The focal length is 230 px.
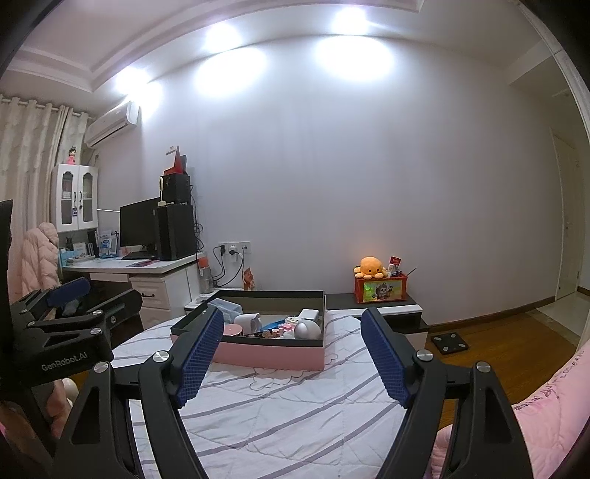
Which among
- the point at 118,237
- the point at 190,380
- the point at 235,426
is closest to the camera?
the point at 190,380

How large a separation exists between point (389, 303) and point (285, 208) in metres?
0.923

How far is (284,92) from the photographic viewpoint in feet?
4.628

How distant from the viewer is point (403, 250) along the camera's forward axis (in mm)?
1473

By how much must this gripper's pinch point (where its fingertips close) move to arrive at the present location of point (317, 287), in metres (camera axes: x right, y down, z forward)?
(0.183, 0.211, 1.453)

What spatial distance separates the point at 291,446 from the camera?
17.5cm

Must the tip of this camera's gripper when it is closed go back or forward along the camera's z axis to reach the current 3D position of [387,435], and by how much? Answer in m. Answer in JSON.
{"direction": "forward", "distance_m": 0.042}

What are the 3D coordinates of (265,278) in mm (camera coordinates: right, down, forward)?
(-184, 183, 1618)

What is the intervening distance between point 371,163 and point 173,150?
1.390 m

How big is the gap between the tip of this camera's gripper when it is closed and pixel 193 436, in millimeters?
215

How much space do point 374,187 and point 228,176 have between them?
1036 millimetres

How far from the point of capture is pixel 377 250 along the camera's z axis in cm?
149.8

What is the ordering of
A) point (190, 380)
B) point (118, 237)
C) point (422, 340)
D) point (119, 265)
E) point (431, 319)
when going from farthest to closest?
point (118, 237), point (431, 319), point (119, 265), point (422, 340), point (190, 380)

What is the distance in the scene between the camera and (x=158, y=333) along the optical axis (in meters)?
0.431

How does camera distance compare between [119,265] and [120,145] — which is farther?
[120,145]

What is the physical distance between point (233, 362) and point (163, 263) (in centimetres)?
114.0

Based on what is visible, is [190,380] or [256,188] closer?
[190,380]

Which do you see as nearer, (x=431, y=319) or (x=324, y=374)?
(x=324, y=374)

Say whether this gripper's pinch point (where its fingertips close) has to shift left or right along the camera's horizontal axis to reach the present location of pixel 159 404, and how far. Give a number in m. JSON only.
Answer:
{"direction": "left", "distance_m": 0.041}

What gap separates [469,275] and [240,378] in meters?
1.879

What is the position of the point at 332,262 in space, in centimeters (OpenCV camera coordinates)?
(28.1, 6.7, 154.9)

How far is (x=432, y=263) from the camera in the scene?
1.453 m

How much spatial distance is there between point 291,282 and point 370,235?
638mm

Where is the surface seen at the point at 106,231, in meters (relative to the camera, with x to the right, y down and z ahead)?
(-1.906, -0.219, 1.778)

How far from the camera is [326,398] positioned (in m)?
0.252

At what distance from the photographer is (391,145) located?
4.520ft

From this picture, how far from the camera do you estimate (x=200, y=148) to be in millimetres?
1549
